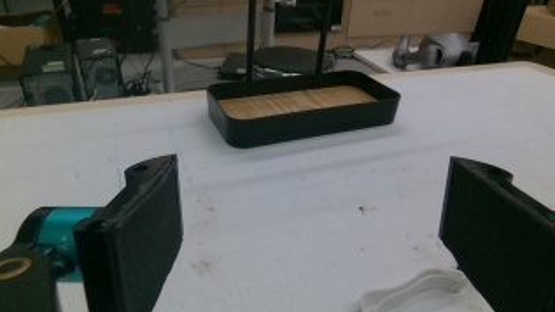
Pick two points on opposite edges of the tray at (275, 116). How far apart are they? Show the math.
Physical size ≈ 19.8 cm
Opposite edges: (211, 117), (397, 99)
Size in the image = √((397 - 211)² + (117 - 99)²) = 187 px
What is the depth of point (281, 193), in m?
0.30
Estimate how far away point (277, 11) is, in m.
2.75
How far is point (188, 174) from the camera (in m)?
0.32
